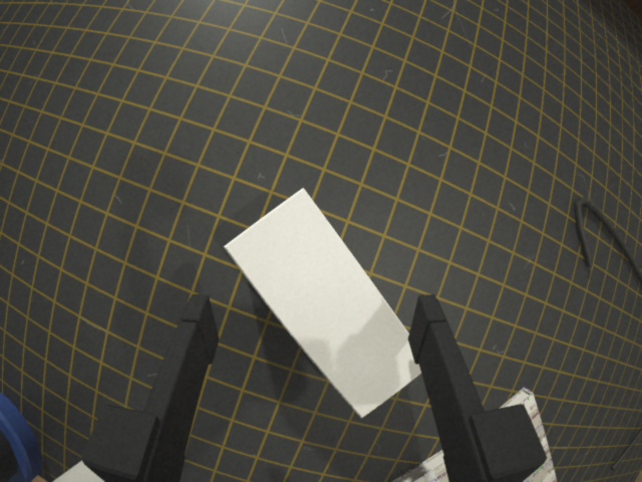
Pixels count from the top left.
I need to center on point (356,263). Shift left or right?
right
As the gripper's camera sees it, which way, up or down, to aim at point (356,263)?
up
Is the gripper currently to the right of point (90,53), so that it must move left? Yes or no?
yes
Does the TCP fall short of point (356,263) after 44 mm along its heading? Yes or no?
no
